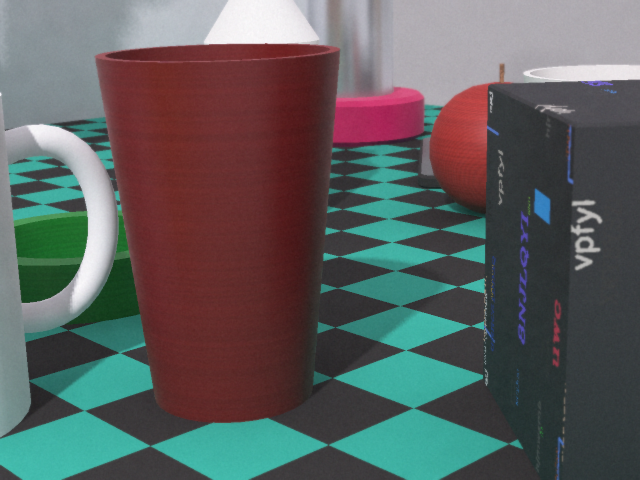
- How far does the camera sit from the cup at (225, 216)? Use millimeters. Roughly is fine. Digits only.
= 296
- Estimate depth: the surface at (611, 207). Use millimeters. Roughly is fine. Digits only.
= 241
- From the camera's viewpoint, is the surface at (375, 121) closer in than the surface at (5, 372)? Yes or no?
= No
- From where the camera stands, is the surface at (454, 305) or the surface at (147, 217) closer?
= surface at (147, 217)
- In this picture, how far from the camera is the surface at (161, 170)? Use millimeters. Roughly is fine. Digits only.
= 294
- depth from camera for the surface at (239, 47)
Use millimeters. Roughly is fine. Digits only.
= 348
